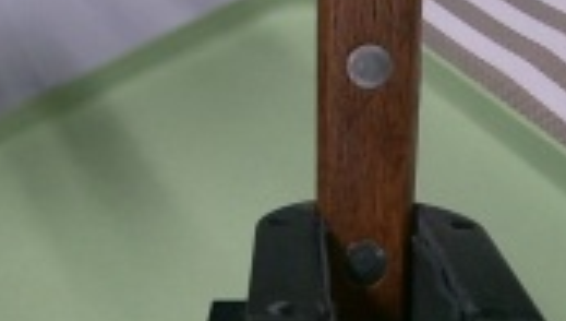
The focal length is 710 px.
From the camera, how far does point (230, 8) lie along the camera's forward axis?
0.337 m

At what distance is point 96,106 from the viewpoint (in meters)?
0.320

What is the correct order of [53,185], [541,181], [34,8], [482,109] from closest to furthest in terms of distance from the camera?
1. [541,181]
2. [482,109]
3. [53,185]
4. [34,8]

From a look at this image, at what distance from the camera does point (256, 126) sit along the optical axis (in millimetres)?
291

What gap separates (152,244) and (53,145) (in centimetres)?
7.9

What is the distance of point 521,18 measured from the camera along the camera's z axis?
31.0 centimetres

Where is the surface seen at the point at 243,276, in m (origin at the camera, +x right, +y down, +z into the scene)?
(-0.013, 0.039, 0.239)

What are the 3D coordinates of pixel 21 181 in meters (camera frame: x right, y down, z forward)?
(-0.107, 0.009, 0.294)

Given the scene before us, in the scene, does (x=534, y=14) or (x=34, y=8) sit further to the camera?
(x=34, y=8)

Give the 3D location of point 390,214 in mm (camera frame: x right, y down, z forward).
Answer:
(13, 6, 84)

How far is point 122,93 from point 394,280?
10.11 inches

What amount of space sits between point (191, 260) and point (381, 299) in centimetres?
17.0

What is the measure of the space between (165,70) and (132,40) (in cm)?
4.0

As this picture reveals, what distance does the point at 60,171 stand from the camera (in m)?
0.294

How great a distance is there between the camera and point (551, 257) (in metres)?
0.220

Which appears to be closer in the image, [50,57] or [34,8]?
[50,57]

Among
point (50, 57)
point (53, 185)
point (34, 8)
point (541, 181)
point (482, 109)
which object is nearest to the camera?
point (541, 181)

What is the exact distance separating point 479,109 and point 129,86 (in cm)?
15.6

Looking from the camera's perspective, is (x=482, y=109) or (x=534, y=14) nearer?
(x=482, y=109)

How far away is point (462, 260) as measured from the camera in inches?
3.12

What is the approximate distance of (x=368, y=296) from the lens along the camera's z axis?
0.086m

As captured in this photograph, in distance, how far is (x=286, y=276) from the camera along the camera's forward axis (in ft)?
0.245

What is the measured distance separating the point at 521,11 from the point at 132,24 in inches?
7.44
